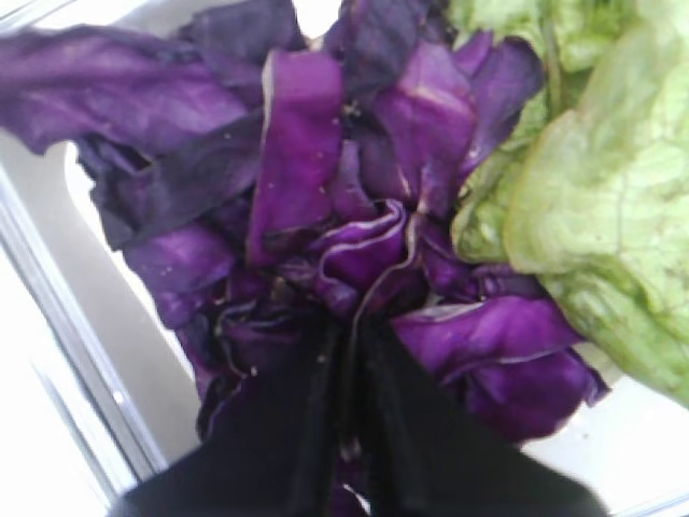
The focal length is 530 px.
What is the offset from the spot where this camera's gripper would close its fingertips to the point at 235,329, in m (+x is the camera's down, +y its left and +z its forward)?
(-0.006, 0.026, -0.002)

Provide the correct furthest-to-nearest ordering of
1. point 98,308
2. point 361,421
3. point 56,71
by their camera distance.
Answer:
point 98,308 > point 361,421 > point 56,71

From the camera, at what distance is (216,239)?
11.6 centimetres

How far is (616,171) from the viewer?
0.100 m

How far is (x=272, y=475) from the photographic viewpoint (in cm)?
6.0

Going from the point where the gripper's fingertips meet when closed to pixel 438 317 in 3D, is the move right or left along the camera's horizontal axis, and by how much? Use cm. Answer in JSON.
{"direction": "right", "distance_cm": 2.1}

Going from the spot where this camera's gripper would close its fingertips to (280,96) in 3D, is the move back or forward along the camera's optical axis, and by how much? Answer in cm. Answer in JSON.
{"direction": "back", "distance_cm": 1.9}

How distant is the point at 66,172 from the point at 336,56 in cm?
8.3

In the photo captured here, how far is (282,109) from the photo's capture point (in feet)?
0.340

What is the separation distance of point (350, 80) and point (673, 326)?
8.5cm

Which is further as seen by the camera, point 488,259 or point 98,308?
point 98,308

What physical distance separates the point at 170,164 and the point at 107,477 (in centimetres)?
10.9

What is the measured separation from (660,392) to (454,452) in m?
0.070

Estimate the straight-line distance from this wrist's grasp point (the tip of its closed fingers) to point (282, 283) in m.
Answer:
0.023

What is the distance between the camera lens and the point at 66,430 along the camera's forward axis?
158mm

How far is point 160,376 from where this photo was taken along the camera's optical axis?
153 mm

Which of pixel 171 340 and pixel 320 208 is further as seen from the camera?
pixel 171 340

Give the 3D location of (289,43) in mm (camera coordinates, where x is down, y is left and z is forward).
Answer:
(-38, 11, 106)

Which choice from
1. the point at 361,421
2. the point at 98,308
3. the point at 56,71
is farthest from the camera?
the point at 98,308

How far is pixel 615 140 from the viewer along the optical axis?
98mm

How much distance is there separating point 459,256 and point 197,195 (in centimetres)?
6.1

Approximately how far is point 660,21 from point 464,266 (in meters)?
0.063

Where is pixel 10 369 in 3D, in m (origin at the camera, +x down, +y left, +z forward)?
(0.040, 0.098, 0.155)

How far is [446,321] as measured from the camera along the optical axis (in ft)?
0.410

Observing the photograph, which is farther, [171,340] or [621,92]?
[171,340]

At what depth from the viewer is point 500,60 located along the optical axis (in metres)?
0.114

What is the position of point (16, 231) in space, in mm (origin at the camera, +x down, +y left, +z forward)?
(-1, 91, 147)
